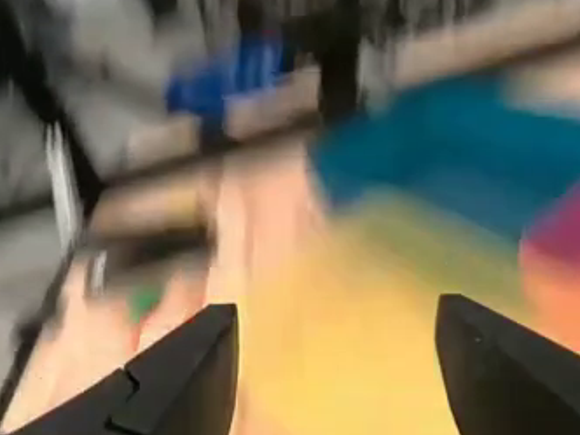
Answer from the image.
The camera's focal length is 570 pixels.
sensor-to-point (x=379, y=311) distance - 46.0cm
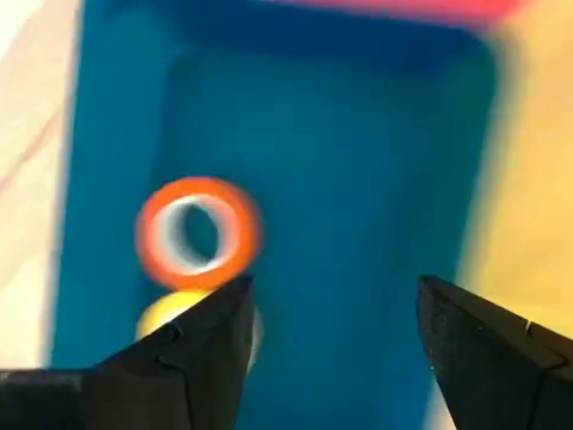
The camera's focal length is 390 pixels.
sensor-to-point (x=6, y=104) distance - 24.8cm
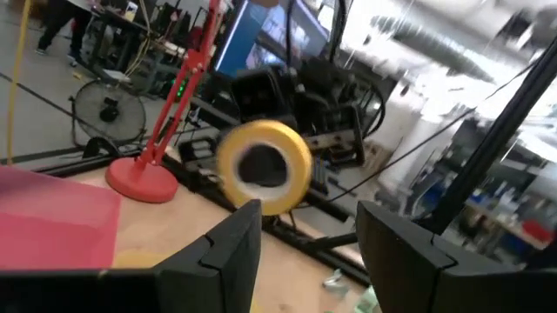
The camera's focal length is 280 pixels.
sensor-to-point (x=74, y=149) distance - 227.4cm
